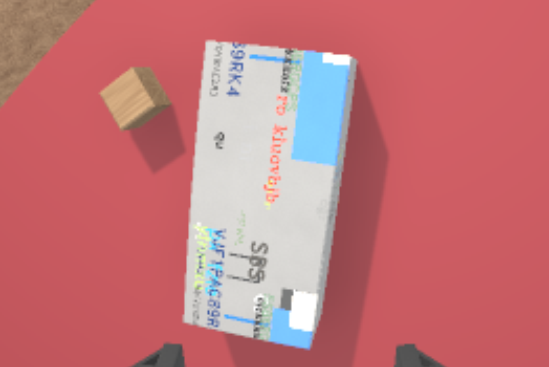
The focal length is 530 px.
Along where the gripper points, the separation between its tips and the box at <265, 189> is 10.8 centimetres.
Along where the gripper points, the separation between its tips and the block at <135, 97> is 14.7 centimetres.
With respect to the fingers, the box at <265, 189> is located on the left.
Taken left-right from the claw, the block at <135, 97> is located 8.8 centimetres left.
